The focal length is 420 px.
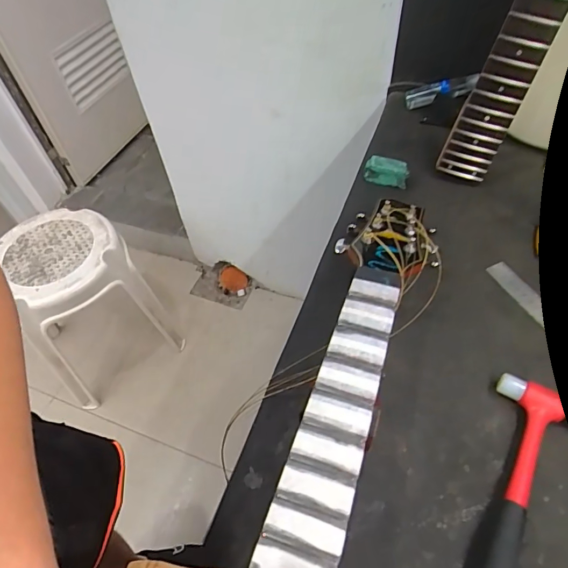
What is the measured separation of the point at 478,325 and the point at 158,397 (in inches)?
40.45

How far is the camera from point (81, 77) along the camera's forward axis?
1.514 meters

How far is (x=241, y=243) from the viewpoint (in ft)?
4.577

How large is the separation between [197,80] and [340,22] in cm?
41.9

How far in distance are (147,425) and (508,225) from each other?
3.542ft

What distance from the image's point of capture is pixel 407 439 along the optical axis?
406 mm

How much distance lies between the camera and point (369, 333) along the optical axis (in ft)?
1.177

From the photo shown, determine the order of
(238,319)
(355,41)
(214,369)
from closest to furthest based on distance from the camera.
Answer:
(355,41), (214,369), (238,319)

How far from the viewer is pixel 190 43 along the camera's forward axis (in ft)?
3.054

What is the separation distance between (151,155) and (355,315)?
64.34 inches

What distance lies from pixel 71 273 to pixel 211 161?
0.503 meters

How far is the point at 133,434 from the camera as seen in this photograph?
1.206m

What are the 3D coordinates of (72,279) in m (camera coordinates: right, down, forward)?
(-0.501, -0.010, 0.993)

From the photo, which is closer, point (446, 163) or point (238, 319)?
point (446, 163)

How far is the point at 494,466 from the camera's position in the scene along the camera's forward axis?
15.28 inches

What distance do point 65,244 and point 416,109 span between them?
0.878 metres

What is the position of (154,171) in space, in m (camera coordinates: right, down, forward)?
(-0.549, -0.476, 1.778)

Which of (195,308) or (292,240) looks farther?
(195,308)

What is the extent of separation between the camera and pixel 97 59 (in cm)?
147.3

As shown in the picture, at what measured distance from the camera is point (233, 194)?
1290mm

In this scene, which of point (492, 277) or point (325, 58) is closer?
point (492, 277)

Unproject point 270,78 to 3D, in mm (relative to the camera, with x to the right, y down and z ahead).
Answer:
(-29, -459, 937)

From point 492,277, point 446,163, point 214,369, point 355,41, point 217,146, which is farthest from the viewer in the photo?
point 214,369
